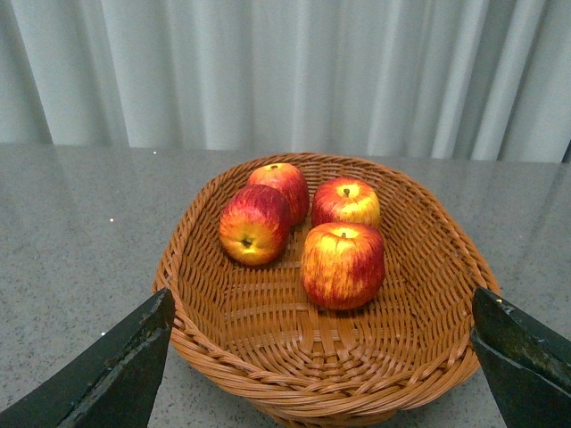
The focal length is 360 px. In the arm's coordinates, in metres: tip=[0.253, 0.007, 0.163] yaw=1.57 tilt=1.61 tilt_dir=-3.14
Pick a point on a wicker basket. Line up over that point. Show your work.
Wicker basket: at (294, 357)
Where the gripper would land: below the image
Gap right in the image ≈ 0.001 m
Gap up in the image ≈ 0.098 m
Image right, in the arm's axes = (cos(yaw), sin(yaw)) = (cos(1.57), sin(1.57)) = (0.001, 1.000)
Image up, in the arm's axes = (-sin(yaw), cos(yaw)) = (-1.000, 0.001)
Move = gap right × image right + gap up × image up = 0.001 × (0.001, 1.000) + 0.098 × (-1.000, 0.001) = (-0.098, 0.001) m
Target = tip + move = (0.253, 0.007) + (-0.098, 0.001) = (0.155, 0.008) m
Length of the move = √((-0.098)² + 0.001²) = 0.098 m
Already lined up (within 0.02 m)? 0.098 ≥ 0.02, so no
